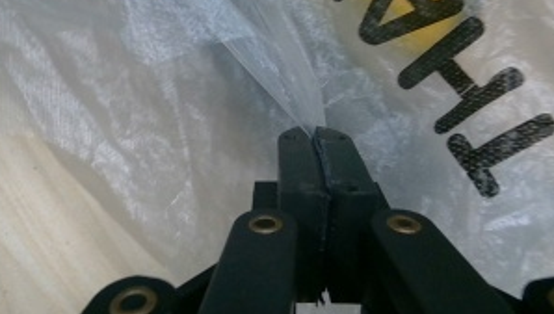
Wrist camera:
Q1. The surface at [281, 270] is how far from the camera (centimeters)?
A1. 6.2 centimeters

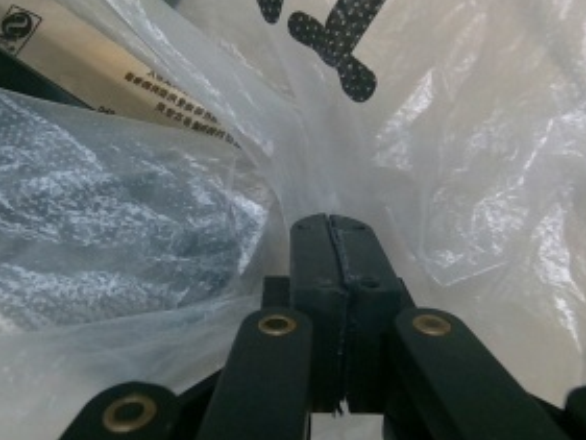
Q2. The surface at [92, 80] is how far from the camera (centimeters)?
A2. 13.3 centimeters

